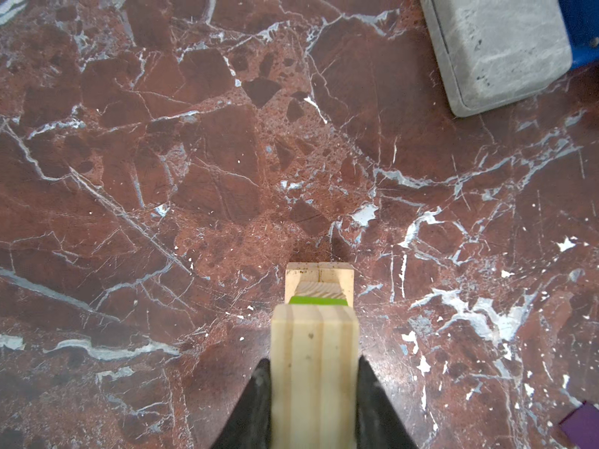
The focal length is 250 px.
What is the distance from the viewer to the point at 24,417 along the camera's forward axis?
0.24 metres

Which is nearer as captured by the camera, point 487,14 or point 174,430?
point 487,14

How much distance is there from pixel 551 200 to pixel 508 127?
6.3 centimetres

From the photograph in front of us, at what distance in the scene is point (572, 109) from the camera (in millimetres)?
189

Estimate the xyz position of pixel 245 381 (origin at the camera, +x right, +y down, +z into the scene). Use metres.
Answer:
(-0.046, 0.126, 0.217)

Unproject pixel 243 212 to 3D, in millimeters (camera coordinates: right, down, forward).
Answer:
(-47, -9, 218)

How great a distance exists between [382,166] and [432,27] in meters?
0.10

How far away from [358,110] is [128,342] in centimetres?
27.3

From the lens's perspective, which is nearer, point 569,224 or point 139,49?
point 569,224

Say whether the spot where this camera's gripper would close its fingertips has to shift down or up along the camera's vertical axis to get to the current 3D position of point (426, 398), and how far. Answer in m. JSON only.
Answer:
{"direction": "down", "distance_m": 0.082}

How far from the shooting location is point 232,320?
8.60 inches

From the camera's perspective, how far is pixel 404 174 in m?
0.20

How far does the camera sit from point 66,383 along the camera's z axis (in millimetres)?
235

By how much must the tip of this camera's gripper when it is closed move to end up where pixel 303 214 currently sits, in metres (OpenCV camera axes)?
(0.001, -0.059, 0.118)

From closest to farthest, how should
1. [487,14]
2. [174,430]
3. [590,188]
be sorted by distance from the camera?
[487,14] → [590,188] → [174,430]

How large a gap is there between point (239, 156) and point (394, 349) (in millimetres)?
198

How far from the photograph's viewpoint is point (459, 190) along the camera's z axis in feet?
0.65

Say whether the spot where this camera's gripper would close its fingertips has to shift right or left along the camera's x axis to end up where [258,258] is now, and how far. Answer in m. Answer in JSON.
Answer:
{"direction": "left", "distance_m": 0.037}

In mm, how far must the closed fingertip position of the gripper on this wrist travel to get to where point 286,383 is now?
14

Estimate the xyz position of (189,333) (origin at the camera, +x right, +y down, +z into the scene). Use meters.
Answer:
(-0.094, 0.088, 0.222)

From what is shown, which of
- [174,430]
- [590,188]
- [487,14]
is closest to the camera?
[487,14]

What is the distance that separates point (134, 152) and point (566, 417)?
0.41 metres

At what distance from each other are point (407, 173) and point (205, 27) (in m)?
0.21

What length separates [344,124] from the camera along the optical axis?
0.683ft

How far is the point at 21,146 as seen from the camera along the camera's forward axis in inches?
9.45

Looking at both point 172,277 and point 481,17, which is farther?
point 172,277

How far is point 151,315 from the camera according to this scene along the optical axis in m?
0.23
